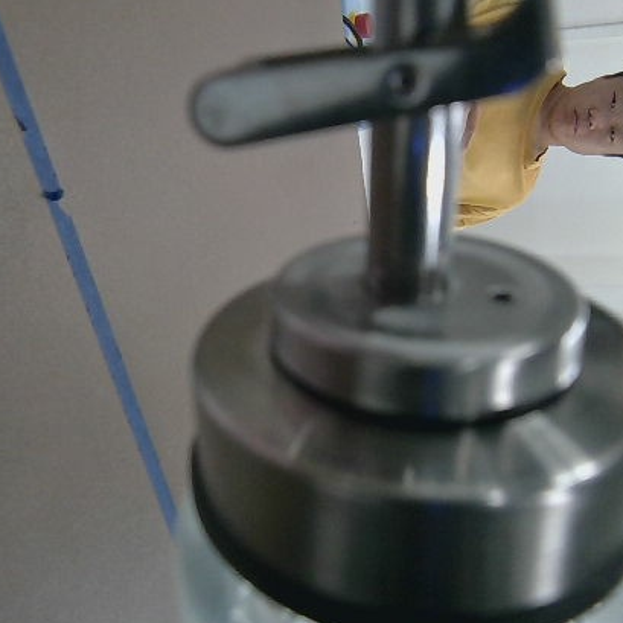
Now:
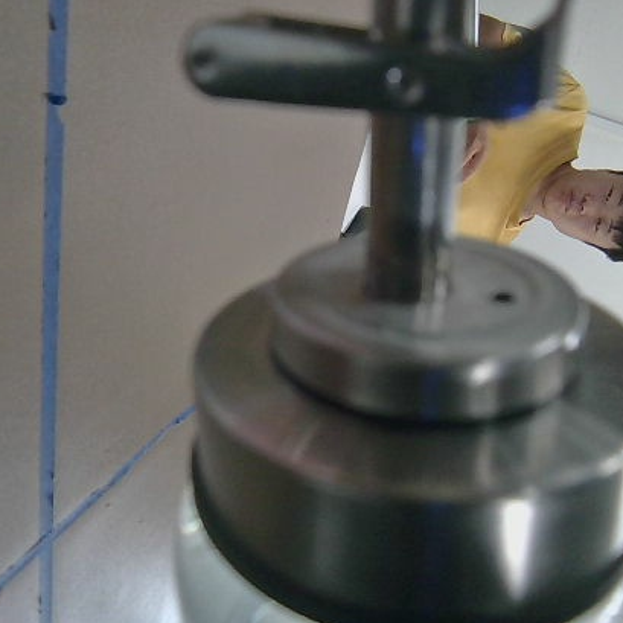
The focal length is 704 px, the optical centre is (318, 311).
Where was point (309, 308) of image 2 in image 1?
moved
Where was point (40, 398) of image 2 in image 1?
[153, 488]
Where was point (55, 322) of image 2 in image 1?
[138, 409]
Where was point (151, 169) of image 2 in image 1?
[168, 232]
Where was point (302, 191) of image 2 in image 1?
[317, 203]
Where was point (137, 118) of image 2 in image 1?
[136, 187]
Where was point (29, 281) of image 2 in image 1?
[98, 378]
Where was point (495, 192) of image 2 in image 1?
[500, 140]
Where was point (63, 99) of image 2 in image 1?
[60, 193]
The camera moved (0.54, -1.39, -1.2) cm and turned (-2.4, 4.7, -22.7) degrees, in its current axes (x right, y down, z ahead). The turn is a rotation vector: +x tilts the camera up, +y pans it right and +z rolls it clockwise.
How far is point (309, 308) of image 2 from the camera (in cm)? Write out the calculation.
In image 1: it moved, so can't triangulate
Estimated depth ≈ 18.0 cm
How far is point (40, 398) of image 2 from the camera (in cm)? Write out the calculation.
In image 1: (153, 488)
Lens distortion: small
Without the rotation = (153, 488) rotated by (2.4, -4.7, 22.7) degrees = (42, 372)
Disparity in y = 372 - 398 = -26 px
Pixels from centre = 372 - 311 = 61 px
Depth = (focal length × move down - pixels from centre × move ahead) / disparity = (704 × (-1.39) - 61 × (-1.2)) / (-26) = (-978.56 - (-73.2)) / (-26) = -905.36 / (-26) = 34.8 cm
